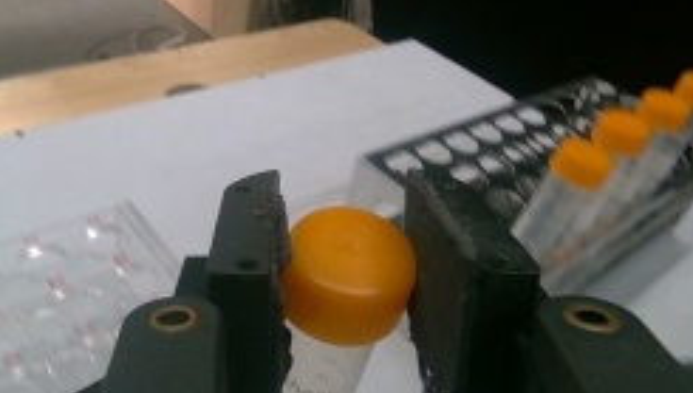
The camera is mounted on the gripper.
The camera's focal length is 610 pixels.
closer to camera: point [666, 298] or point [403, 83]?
point [666, 298]
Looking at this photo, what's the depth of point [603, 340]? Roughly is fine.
3 inches
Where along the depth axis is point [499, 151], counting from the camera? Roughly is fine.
13 inches
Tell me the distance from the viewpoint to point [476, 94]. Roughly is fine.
22 inches
